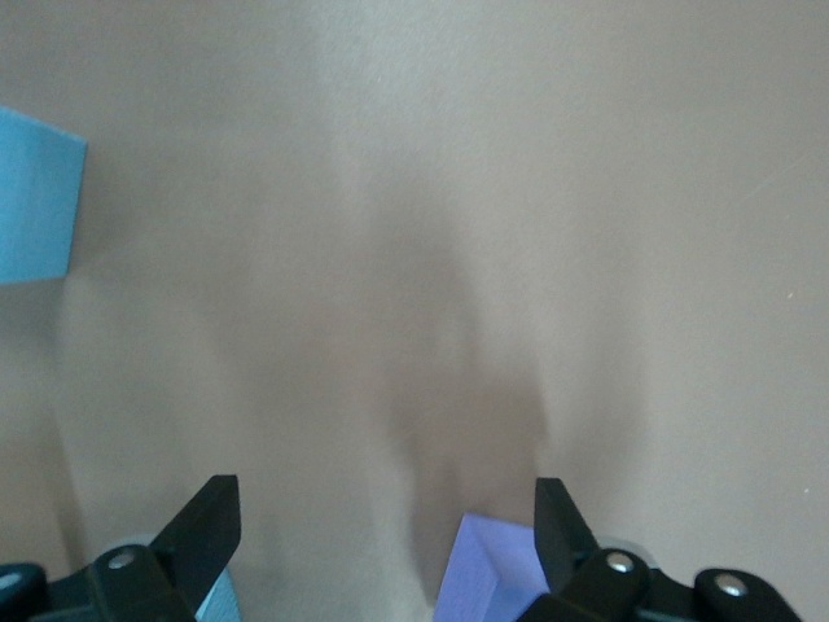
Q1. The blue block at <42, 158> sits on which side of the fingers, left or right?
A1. I'm going with left.

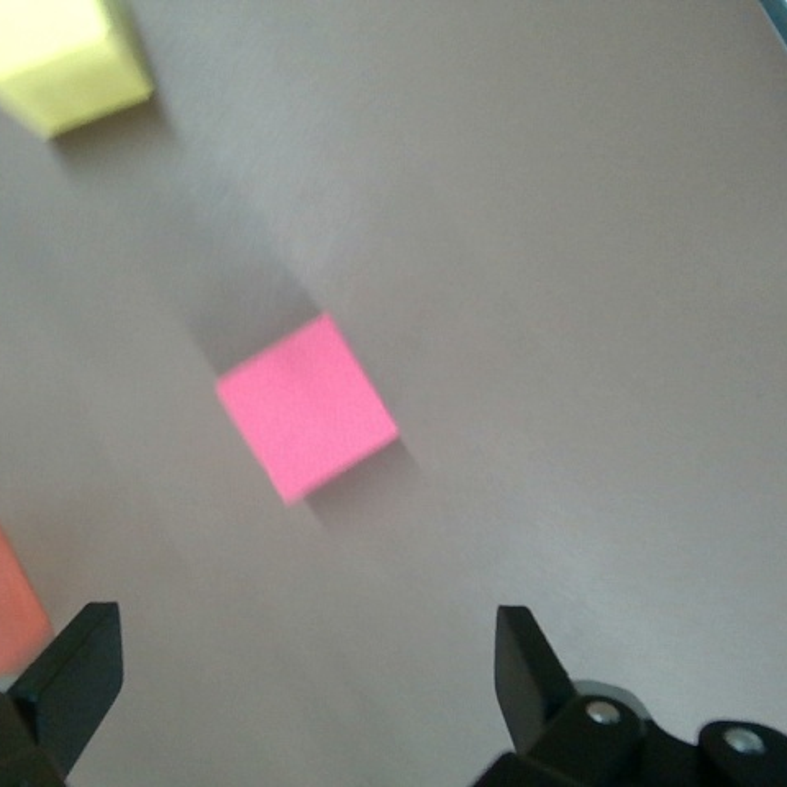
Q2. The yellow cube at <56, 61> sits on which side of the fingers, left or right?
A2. I'm going with left.

